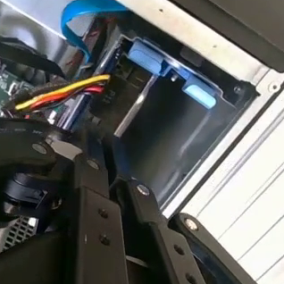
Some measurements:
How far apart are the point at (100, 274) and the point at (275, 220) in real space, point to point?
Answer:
~14.9 inches
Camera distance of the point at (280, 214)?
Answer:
~16.1 inches
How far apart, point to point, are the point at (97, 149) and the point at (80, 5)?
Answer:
~2.8 inches
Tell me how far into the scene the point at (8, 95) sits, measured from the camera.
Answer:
~11.9 inches
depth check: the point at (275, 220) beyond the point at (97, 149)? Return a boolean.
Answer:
true
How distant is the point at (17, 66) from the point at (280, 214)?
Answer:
~12.4 inches
